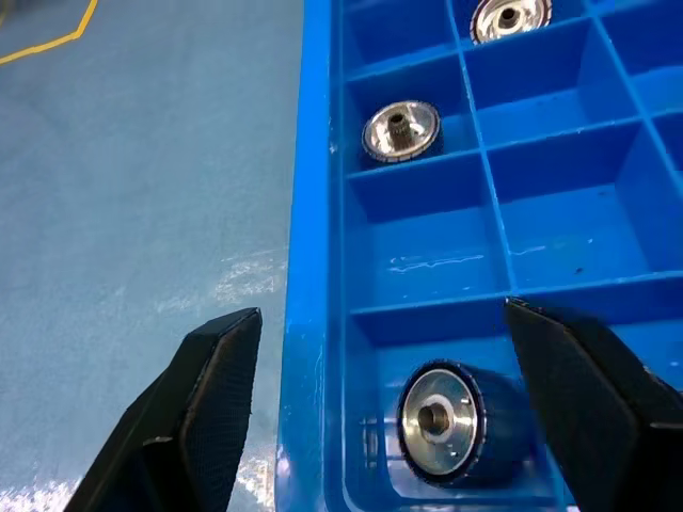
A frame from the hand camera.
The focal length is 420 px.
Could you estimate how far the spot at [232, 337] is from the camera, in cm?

Depth: 8.5 cm.

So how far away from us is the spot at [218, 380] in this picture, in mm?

Maybe 75 mm.

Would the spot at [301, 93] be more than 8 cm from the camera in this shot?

Yes

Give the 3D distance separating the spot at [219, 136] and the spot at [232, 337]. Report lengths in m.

Around 0.206 m.

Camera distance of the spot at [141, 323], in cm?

Roughly 21.6 cm from the viewpoint.

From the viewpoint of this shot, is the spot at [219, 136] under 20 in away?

Yes

